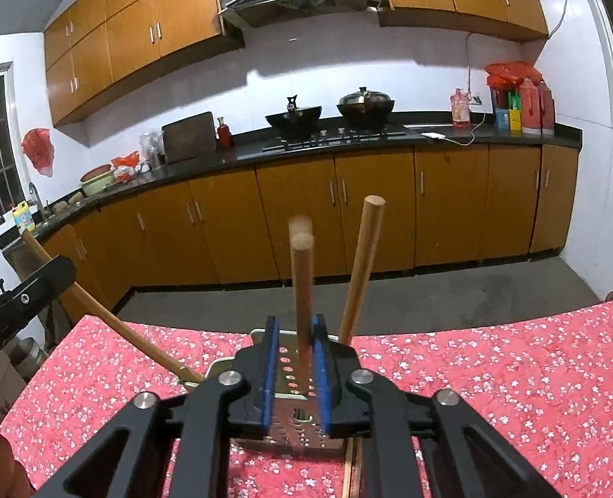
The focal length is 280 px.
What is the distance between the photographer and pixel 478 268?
1.451 metres

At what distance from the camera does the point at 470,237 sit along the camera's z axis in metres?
1.344

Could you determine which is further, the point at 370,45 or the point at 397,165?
the point at 370,45

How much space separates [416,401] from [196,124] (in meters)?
2.018

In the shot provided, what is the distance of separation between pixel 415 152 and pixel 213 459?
134.2 centimetres

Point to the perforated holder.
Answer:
(286, 369)

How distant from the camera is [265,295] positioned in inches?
62.56

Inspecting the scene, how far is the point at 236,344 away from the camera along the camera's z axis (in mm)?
411

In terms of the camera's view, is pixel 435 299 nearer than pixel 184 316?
Yes

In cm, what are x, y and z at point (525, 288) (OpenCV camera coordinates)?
(122.3, 21.4, 119.4)

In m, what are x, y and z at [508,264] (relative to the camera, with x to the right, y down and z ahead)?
(1.263, 0.090, 1.412)

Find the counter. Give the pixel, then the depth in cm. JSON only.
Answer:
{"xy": [386, 140], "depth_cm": 116.7}

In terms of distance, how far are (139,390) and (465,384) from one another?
465 millimetres

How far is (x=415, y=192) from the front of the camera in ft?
4.152

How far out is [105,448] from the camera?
0.045 meters

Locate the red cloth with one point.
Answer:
(522,389)

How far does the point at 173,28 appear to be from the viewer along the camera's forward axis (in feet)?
3.581

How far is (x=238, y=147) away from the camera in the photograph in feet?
5.457

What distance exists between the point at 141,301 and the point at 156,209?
2.337ft
